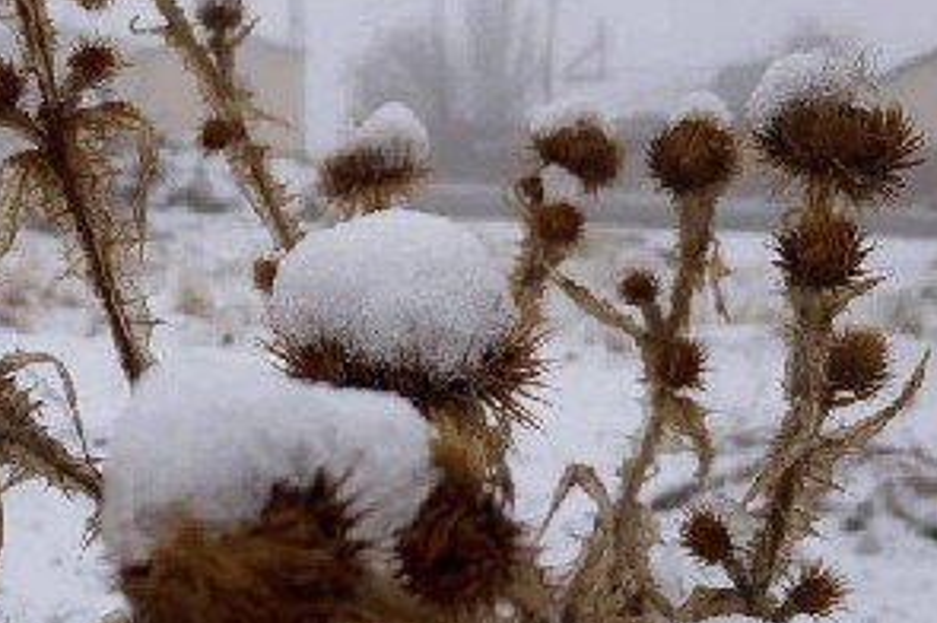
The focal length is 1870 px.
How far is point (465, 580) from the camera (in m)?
0.32
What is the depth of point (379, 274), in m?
0.40
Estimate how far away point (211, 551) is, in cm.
28.9
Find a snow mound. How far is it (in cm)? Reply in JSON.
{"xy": [255, 449], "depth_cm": 31.0}
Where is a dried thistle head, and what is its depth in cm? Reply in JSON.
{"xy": [252, 589], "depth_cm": 28.9}
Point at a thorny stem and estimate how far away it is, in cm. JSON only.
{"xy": [36, 46], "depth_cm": 49.9}
